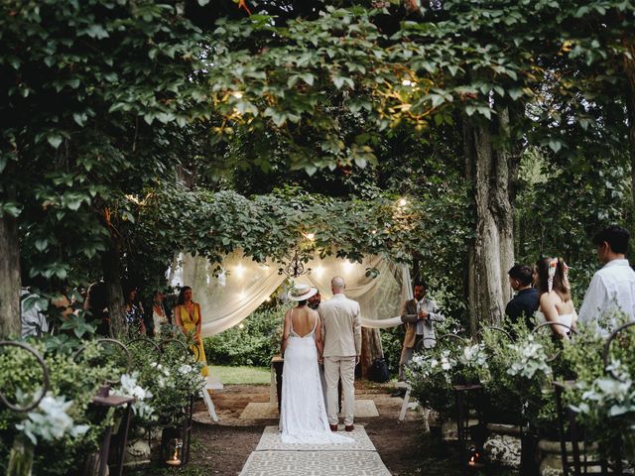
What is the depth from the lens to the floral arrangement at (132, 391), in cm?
429.3
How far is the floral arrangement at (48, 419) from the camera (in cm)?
314.1
